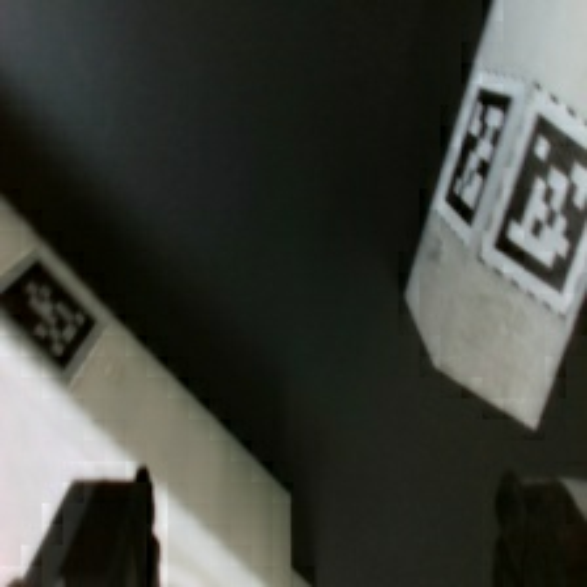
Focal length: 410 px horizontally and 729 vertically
In this image, the depth of pixel (315,417) is roughly 139 millimetres.
The direct distance between pixel (79,381) and pixel (441,554) works out to 123 millimetres.
Ranking pixel (145,263) and pixel (538,176) by depth, the farther comes out as pixel (145,263).
The depth of pixel (564,30) is 90 millimetres.
The z-distance from the camera to pixel (441,554) is 150 millimetres.
